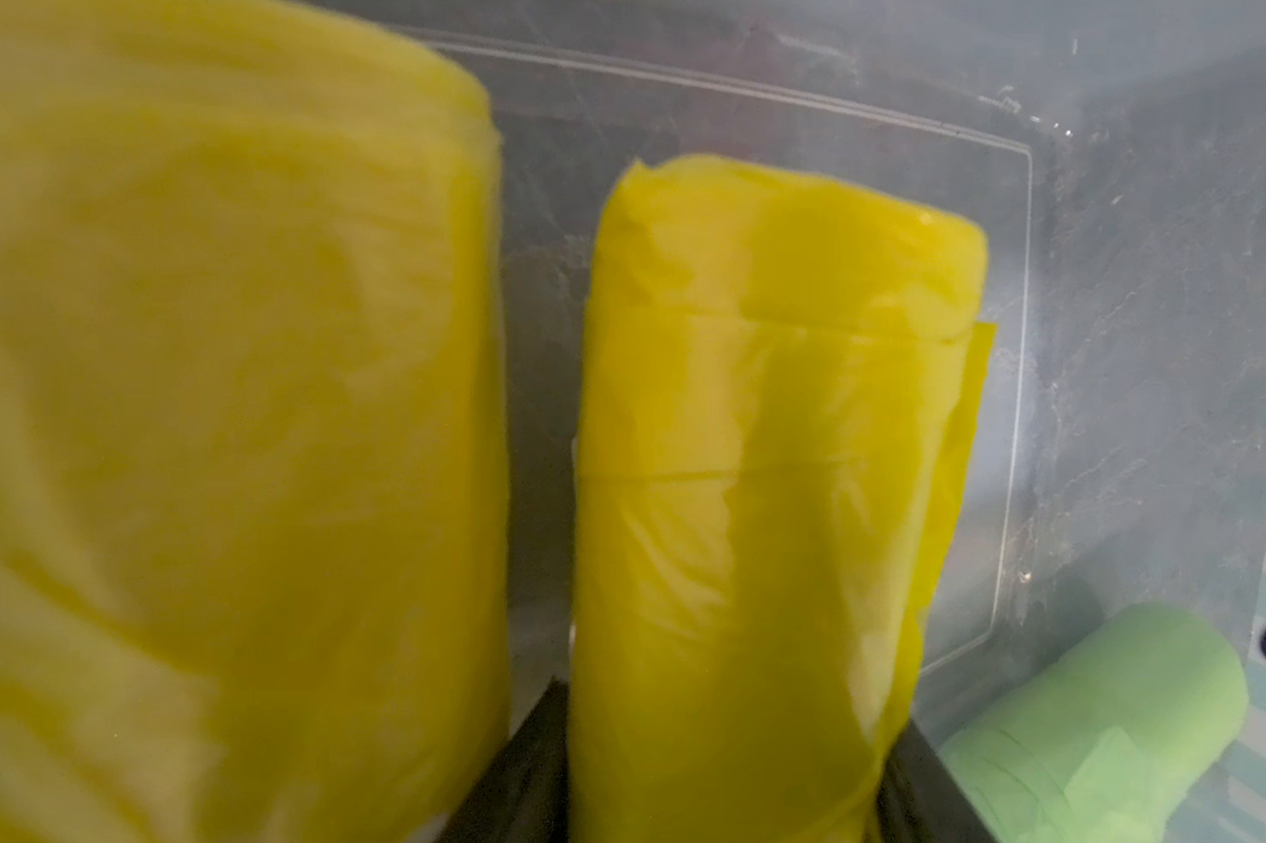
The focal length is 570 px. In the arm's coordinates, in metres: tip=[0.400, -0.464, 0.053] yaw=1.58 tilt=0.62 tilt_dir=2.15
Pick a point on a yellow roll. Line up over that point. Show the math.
Yellow roll: pixel (786, 347)
Going straight down, the gripper lands at: (706, 719)
Gap right in the picture: about -0.007 m (as if seen from straight overhead; perspective puts the point's pixel right of the landing spot)
Gap up in the picture: about 0.060 m
Picture right, in the arm's axes = (cos(yaw), sin(yaw)) = (cos(1.58), sin(1.58)) = (-0.009, 1.000)
Picture up, in the arm's axes = (-sin(yaw), cos(yaw)) = (-1.000, -0.009)
Move = gap right * picture right + gap up * picture up = -0.007 * (-0.009, 1.000) + 0.060 * (-1.000, -0.009) = (-0.060, -0.008) m
New position = tip + move = (0.400, -0.464) + (-0.060, -0.008) = (0.340, -0.472) m
Distance to move = sqrt((-0.060)^2 + (-0.008)^2) = 0.061 m
Already lined up (within 0.02 m)? 0.061 >= 0.02, so no
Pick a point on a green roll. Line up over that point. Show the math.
Green roll: pixel (1076, 766)
Going straight down, the gripper lands at: (706, 719)
Gap right in the picture: about 0.119 m
Gap up in the picture: about -0.058 m
Picture right, in the arm's axes = (cos(yaw), sin(yaw)) = (cos(1.58), sin(1.58)) = (-0.009, 1.000)
Picture up, in the arm's axes = (-sin(yaw), cos(yaw)) = (-1.000, -0.009)
Move = gap right * picture right + gap up * picture up = 0.119 * (-0.009, 1.000) + (-0.058) * (-1.000, -0.009) = (0.057, 0.120) m
New position = tip + move = (0.400, -0.464) + (0.057, 0.120) = (0.457, -0.344) m
Distance to move = sqrt(0.057^2 + 0.120^2) = 0.133 m
Already lined up (within 0.02 m)? 0.133 >= 0.02, so no
